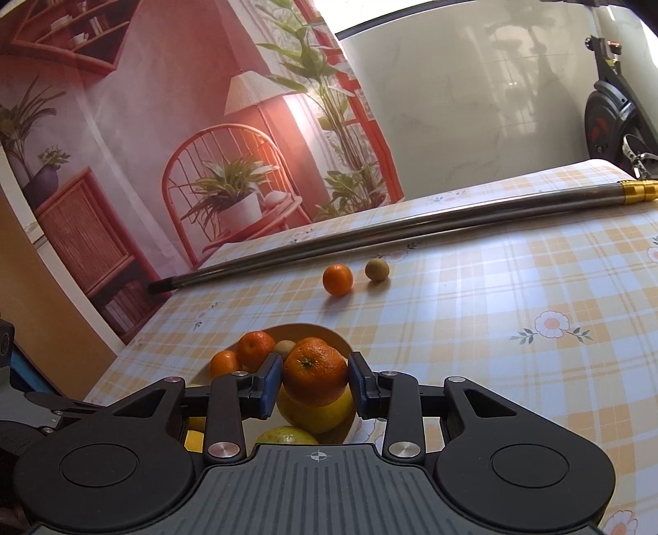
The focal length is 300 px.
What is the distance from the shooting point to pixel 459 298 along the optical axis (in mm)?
268

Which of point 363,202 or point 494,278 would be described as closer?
point 494,278

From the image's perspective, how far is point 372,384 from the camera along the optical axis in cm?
10.2

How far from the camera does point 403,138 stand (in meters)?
1.252

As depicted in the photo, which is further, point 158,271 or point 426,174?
point 426,174

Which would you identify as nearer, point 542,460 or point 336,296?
point 542,460

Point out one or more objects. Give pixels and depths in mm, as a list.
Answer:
- mandarin (316, 373): 124 mm
- metal pole (391, 235): 395 mm

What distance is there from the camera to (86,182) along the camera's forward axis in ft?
2.037

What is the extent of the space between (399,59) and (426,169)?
1.771ft

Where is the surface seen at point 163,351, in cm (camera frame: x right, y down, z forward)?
(-24.4, 10.2, 44.7)

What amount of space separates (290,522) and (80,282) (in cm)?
89.2

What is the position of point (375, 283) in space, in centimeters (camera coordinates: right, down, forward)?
(7.0, -0.5, 35.1)

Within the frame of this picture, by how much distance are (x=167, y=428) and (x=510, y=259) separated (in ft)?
1.056

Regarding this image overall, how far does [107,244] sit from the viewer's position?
2.272ft

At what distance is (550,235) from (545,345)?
0.159 m

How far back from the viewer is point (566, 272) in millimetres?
217

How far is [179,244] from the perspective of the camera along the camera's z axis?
0.824 meters

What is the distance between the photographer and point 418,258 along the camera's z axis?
1.153ft
